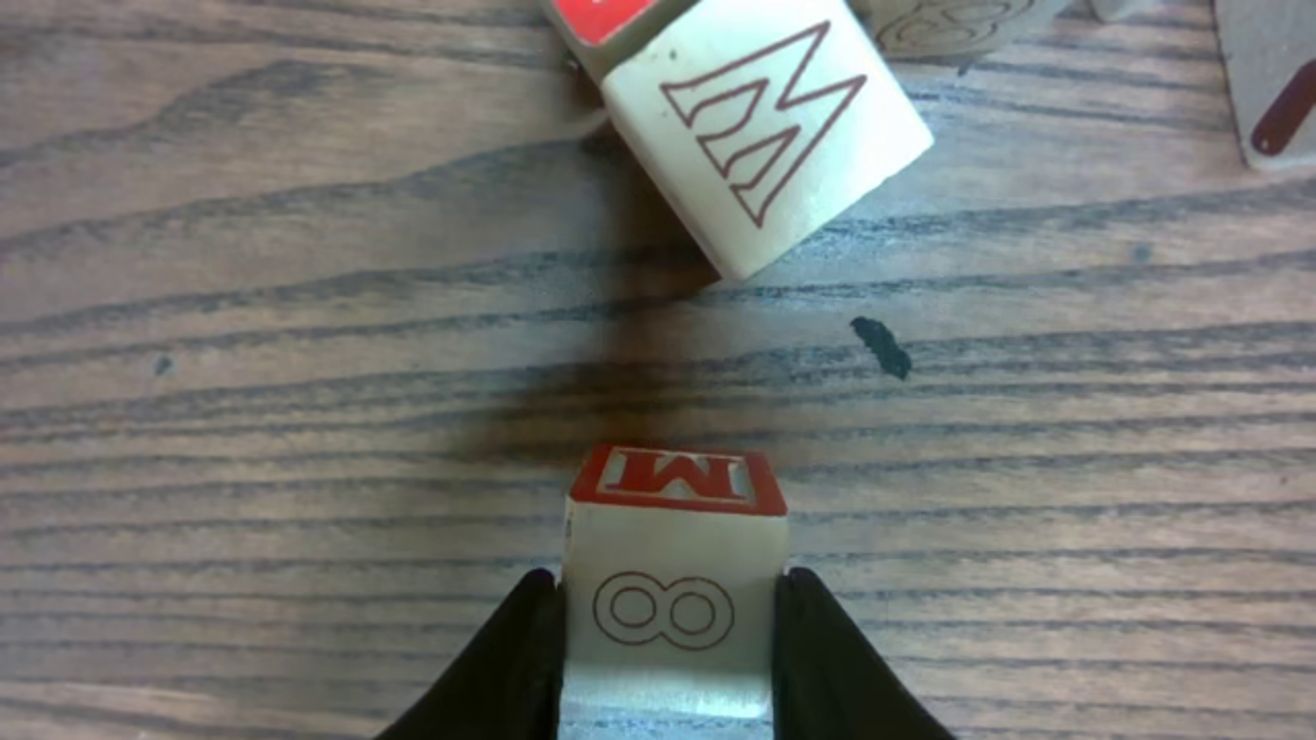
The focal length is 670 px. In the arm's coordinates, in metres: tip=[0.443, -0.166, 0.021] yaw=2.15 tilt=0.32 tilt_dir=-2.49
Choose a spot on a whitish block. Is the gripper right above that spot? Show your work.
Whitish block: pixel (770, 124)
Going straight down, the gripper lands at: (653, 607)
Offset right in the picture ≈ 0.014 m
Offset up in the picture ≈ 0.065 m
Picture right, in the arm's axes = (cos(yaw), sin(yaw)) = (cos(2.15), sin(2.15)) = (-0.547, 0.837)
Picture up, in the arm's axes = (-sin(yaw), cos(yaw)) = (-0.837, -0.547)
Move = offset right × picture right + offset up × picture up = 0.014 × (-0.547, 0.837) + 0.065 × (-0.837, -0.547) = (-0.062, -0.024) m
Target = tip + move = (0.443, -0.166) + (-0.062, -0.024) = (0.381, -0.190) m
Distance to move = √((-0.062)² + (-0.024)²) = 0.066 m
Lined up (within 0.02 m)? 0.066 ≥ 0.02, so no
